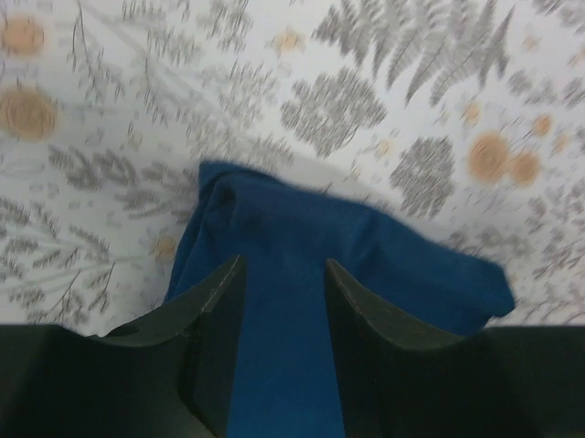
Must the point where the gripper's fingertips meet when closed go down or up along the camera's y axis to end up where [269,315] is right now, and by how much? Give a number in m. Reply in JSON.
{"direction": "down", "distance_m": 0.040}

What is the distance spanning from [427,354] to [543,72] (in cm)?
33.2

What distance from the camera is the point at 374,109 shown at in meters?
0.249

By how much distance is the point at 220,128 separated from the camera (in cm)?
22.3

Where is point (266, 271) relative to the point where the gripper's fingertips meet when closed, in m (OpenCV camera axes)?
(-0.010, 0.011, 0.066)

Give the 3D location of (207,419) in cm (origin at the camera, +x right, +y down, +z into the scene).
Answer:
(-1.8, 4.6, 8.3)

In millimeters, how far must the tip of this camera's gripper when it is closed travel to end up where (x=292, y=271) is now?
71

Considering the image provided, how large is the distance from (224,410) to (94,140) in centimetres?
17.1

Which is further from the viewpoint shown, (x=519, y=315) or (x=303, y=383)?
(x=519, y=315)

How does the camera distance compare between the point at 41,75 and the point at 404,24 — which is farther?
the point at 404,24

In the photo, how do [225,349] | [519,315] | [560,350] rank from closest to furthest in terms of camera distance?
[560,350]
[225,349]
[519,315]

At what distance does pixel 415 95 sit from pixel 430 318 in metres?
0.157

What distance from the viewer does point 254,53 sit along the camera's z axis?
0.718ft

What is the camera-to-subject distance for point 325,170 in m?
0.249

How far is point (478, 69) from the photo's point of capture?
265 mm

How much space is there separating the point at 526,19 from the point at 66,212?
1.142 ft

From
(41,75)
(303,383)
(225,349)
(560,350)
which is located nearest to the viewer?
(560,350)

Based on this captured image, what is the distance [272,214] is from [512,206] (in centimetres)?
23.1

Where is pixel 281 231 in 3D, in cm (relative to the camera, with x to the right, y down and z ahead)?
(-0.2, 0.5, 20.0)

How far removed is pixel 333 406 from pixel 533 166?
254mm

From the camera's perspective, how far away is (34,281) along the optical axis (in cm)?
21.3

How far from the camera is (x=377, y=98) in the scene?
0.248 meters

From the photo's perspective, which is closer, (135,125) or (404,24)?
(135,125)

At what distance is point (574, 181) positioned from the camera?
0.316 meters

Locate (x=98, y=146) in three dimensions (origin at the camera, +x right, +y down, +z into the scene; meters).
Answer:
(-0.109, -0.044, 0.207)

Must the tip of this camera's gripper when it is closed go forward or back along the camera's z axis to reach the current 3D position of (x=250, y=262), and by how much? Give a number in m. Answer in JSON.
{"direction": "forward", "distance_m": 0.061}

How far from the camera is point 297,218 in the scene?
0.194 m
